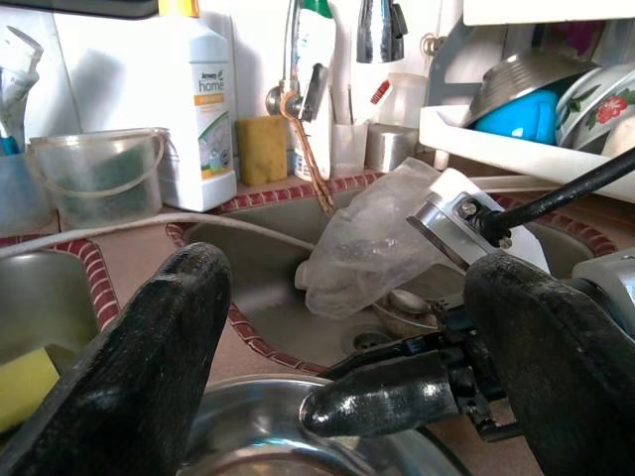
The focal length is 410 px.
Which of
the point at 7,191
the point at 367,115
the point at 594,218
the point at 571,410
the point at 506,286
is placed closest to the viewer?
the point at 571,410

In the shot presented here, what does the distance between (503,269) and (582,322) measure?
23 millimetres

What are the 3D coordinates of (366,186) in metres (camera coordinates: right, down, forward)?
(0.071, -0.074, 0.600)

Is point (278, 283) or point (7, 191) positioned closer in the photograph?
point (7, 191)

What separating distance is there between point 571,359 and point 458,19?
669mm

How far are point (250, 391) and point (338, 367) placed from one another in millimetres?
50

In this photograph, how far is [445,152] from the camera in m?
0.612

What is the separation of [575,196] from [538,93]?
1.783 feet

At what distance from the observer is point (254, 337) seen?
25.7cm

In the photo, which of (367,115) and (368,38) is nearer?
(368,38)

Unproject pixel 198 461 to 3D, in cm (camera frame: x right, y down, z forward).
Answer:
(-5.4, 10.2, 17.9)

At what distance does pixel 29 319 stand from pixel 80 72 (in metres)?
0.264

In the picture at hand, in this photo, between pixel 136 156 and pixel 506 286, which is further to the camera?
pixel 136 156

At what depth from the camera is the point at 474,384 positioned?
160 millimetres

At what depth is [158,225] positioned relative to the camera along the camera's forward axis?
421 mm

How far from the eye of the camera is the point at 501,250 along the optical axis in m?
0.154

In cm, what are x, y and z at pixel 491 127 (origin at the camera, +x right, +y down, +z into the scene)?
(27.2, -17.2, 62.8)

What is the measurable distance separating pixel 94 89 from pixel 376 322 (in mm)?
432

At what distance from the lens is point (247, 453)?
18.8cm

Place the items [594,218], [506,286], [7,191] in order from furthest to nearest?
[594,218] > [7,191] > [506,286]

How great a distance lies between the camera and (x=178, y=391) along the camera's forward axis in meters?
0.070

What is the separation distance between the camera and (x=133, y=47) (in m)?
0.445

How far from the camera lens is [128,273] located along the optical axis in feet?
1.092
